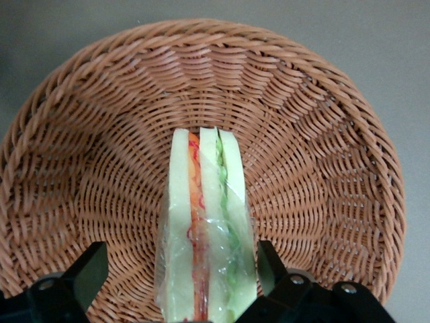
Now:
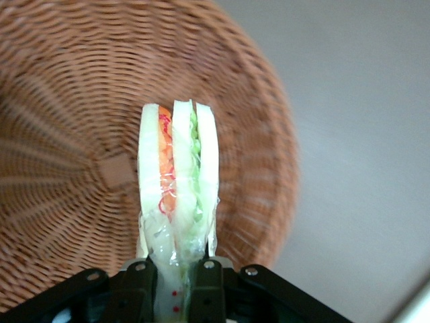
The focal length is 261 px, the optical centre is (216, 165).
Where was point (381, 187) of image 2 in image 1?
out of view
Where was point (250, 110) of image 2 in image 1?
[358, 184]
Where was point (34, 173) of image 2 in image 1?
[118, 212]
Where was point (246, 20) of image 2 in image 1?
[356, 78]
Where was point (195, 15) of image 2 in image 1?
[326, 86]
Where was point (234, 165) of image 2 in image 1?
[322, 230]
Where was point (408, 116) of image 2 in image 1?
out of view
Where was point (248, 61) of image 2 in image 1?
[373, 140]
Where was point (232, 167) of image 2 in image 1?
[318, 231]
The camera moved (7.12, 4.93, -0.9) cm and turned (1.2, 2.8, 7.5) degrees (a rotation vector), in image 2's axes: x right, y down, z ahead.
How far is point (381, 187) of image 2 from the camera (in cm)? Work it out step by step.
Same point in image 1: out of view, so can't triangulate
Depth: about 27.7 cm
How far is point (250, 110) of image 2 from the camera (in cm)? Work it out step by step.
Same point in image 1: (358, 184)
Lens distortion: small
With the camera's turn undone = (358, 184) rotated by (-1.2, -2.8, -7.5) degrees = (344, 172)
Shift in x = 344 - 250 = 94 px
Pixels from centre = 344 - 216 = 128 px
Depth = (focal length * move right - pixels from centre * move ahead) / shift = (261 * 7.12 - 128 * (-0.9)) / 94 = (1858.32 - (-115.2)) / 94 = 1973.52 / 94 = 21.0 cm
